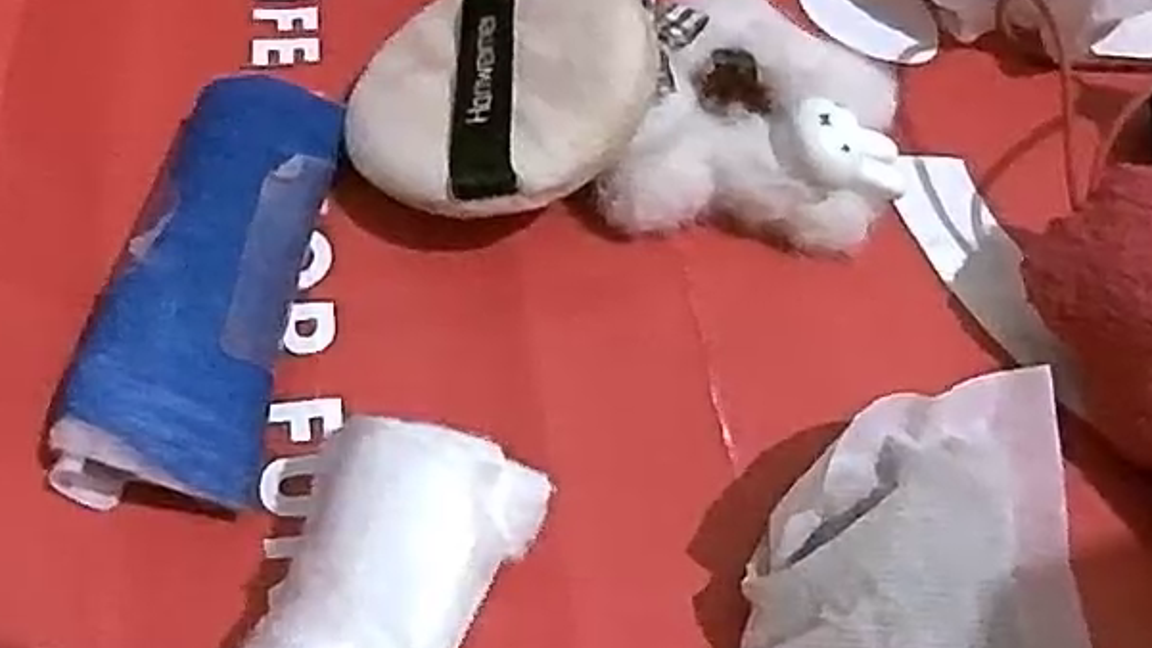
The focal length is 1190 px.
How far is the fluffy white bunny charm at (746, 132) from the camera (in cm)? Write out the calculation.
True size ≈ 4.2 cm
Endpoints: (656, 97), (895, 191)
Size in pixels = √((895 − 656)² + (191 − 97)²) = 257 px
Depth = focal length × true size / size in pixels = 1190 × 4.2 / 257 = 19.4 cm
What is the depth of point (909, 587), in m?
0.147
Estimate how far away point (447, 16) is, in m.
0.196
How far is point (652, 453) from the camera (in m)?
0.171
